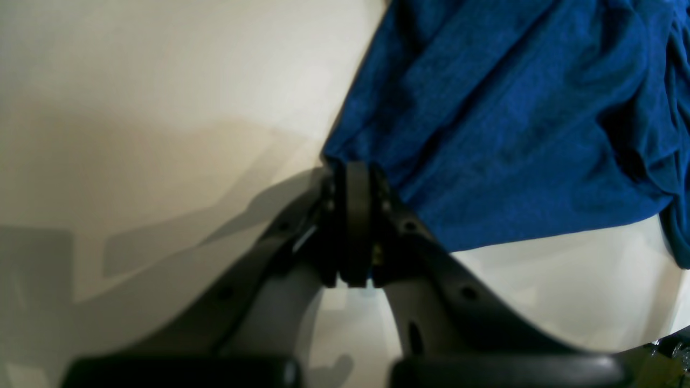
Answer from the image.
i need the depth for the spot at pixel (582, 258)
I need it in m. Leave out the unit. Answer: 0.21
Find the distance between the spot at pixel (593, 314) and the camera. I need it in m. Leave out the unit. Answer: 0.22
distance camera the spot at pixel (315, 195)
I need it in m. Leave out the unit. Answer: 0.10
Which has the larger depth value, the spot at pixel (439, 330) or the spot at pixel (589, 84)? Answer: spot at pixel (589, 84)
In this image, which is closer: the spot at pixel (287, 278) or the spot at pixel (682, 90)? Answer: spot at pixel (287, 278)
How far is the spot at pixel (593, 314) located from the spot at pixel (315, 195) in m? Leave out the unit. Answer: 0.25
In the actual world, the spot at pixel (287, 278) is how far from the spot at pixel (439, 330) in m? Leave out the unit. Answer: 0.04
